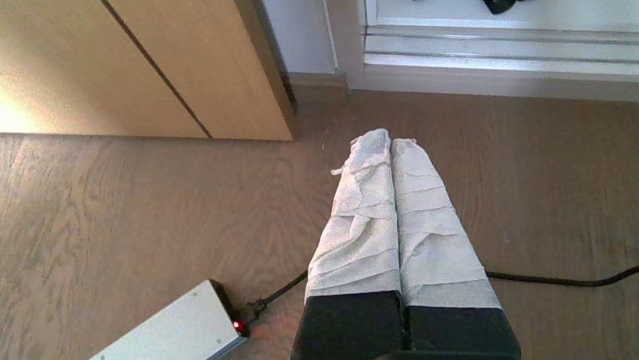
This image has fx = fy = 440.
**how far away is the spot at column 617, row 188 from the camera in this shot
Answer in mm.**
Roughly 712 millimetres.

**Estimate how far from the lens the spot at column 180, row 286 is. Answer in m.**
0.746 metres, roughly.

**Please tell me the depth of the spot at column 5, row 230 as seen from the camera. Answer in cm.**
The spot at column 5, row 230 sits about 82.9 centimetres away.

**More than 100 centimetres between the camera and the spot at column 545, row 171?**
no

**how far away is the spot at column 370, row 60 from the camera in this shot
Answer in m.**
0.800 metres or so.

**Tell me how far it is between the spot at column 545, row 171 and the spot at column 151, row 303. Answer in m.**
About 0.710 metres.

